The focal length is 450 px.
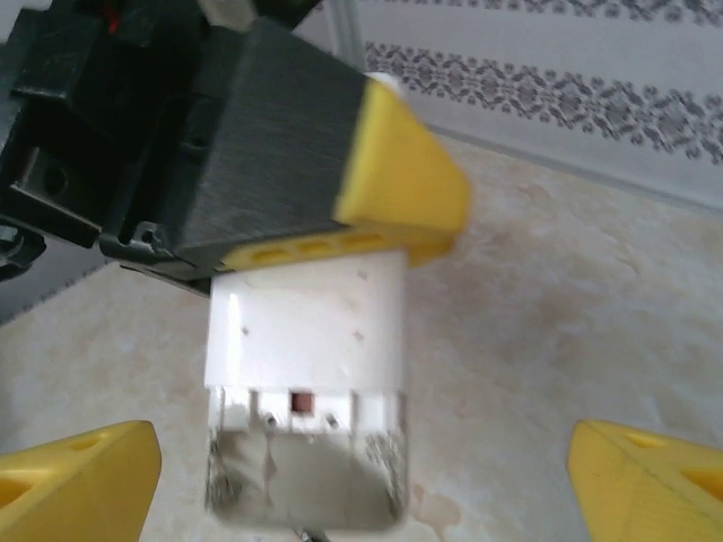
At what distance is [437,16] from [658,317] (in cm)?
49.7

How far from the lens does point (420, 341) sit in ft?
1.375

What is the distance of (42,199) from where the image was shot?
92 mm

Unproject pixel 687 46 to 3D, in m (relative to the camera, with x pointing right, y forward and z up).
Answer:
(0.326, 0.441, 0.230)

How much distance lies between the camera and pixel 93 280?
576 millimetres

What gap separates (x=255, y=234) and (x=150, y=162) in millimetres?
38

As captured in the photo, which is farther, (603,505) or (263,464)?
(263,464)

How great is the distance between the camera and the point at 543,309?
42.1cm

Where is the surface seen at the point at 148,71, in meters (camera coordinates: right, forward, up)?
(-0.050, 0.103, 0.048)

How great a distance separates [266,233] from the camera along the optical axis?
0.093 metres

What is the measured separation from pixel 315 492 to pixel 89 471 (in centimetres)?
5.7

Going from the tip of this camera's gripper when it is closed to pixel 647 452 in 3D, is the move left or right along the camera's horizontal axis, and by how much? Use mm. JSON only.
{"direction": "right", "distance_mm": 48}

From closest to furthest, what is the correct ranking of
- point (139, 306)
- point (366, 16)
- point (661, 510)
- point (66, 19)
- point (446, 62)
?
point (661, 510), point (66, 19), point (139, 306), point (446, 62), point (366, 16)

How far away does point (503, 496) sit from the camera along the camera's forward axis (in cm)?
31.1

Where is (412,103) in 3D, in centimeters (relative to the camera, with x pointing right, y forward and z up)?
(8.7, 75.9, 29.5)

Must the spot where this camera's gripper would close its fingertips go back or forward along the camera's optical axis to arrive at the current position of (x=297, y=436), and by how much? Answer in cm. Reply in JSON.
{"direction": "forward", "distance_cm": 1.9}

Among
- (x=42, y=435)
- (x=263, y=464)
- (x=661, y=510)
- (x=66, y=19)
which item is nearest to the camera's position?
(x=661, y=510)

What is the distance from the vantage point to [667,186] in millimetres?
522

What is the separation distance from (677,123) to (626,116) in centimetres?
5.4

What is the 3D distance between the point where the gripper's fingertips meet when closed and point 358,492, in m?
0.026

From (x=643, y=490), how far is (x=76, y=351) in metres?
0.552

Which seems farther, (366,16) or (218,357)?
(366,16)

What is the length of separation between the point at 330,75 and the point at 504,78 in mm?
591

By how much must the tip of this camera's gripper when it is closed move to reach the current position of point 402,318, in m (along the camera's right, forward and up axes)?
(0.010, 0.023, 0.024)

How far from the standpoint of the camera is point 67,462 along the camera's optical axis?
0.072m

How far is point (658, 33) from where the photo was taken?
1.484 ft
